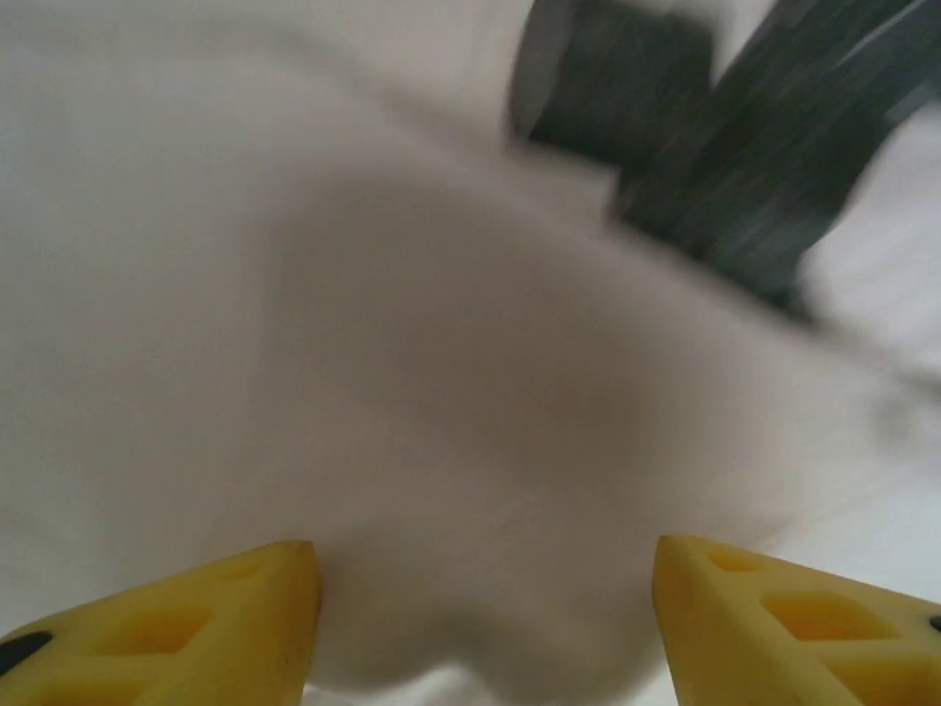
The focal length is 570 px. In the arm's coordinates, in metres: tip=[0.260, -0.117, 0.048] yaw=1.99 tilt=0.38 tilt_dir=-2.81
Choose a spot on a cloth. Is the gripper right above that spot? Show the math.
Cloth: pixel (302, 312)
Spot straight below the gripper: (480, 501)
Gap right in the picture ~ -0.037 m
Gap up in the picture ~ 0.042 m
Picture right, in the arm's axes = (cos(yaw), sin(yaw)) = (cos(1.99), sin(1.99)) = (-0.407, 0.913)
Picture up, in the arm's axes = (-sin(yaw), cos(yaw)) = (-0.913, -0.407)
Move = gap right * picture right + gap up * picture up = -0.037 * (-0.407, 0.913) + 0.042 * (-0.913, -0.407) = (-0.023, -0.051) m
Goal = tip + move = (0.260, -0.117) + (-0.023, -0.051) = (0.237, -0.168) m
Length of the move = sqrt((-0.023)**2 + (-0.051)**2) = 0.056 m
Lined up (within 0.02 m)? 0.056 >= 0.02, so no
